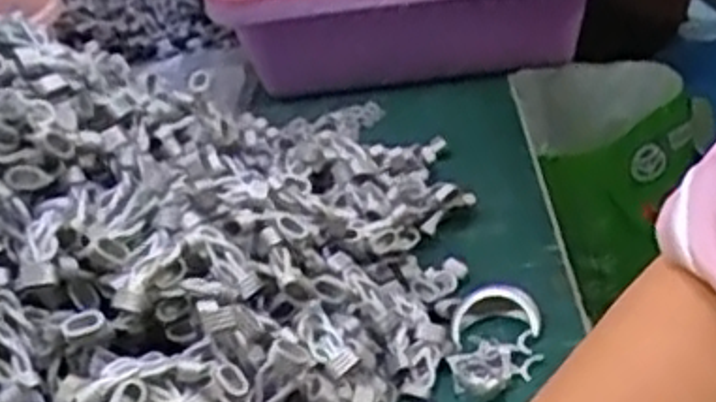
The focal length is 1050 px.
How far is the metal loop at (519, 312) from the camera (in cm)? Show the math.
Edges: (451, 323), (541, 314)
Real size ≈ 4.6 cm
Size in pixels = √((541 − 451)² + (323 − 314)²) = 90 px
Distance = focal length × real size / size in pixels = 1050 × 4.6 / 90 = 53.7 cm
